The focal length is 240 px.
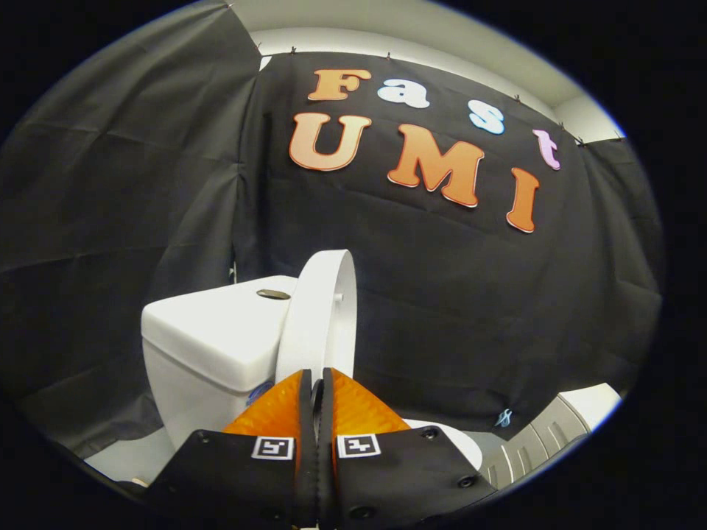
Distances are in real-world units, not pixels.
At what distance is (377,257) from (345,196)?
1.071 feet

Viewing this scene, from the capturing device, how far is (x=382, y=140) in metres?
0.918

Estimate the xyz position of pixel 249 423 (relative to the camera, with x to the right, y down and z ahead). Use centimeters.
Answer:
(-4.1, 7.8, 7.1)

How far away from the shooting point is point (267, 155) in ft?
3.253

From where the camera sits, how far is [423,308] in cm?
102.0

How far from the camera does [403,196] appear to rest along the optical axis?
956 mm

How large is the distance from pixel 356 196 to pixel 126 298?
3.451ft

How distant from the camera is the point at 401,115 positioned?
884mm

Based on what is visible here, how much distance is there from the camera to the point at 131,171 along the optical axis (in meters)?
0.451

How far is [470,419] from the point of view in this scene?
1067mm

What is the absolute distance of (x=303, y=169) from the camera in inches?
38.81

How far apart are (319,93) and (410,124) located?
0.503m

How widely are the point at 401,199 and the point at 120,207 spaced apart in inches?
42.47

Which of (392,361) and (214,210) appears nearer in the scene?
(214,210)

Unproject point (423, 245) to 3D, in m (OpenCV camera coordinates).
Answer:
(0.302, -0.095, 0.979)

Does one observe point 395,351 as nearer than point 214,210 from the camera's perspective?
No

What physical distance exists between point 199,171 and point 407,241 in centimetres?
94.5

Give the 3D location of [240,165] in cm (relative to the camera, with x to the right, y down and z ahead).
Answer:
(-52.6, -56.0, 95.9)

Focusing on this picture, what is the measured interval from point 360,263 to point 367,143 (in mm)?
621

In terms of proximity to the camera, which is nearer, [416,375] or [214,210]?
[214,210]

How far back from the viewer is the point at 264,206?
1.050m
